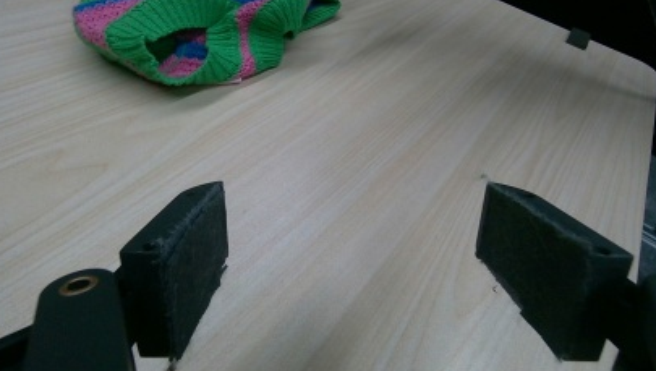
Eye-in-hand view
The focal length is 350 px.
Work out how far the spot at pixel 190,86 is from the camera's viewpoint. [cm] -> 21.5 cm
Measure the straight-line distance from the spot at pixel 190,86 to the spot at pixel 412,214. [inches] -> 6.0 in
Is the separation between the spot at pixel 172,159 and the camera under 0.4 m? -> yes
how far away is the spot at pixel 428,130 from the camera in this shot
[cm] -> 23.0 cm
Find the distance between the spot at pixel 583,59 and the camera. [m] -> 0.351 m
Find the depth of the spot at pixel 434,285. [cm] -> 15.9 cm
